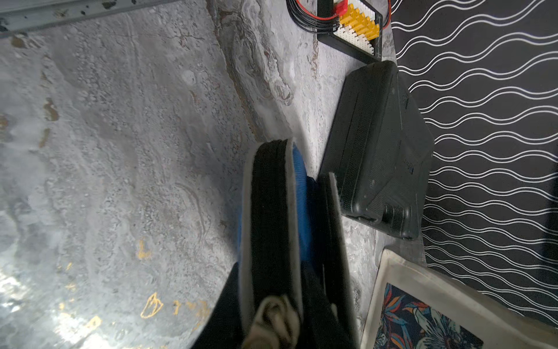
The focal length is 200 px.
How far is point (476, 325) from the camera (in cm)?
28.4
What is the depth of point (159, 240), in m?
0.149
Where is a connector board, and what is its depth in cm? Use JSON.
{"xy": [357, 37], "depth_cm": 28.0}
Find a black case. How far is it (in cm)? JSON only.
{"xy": [380, 142], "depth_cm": 23.3}
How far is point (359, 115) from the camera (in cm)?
24.9
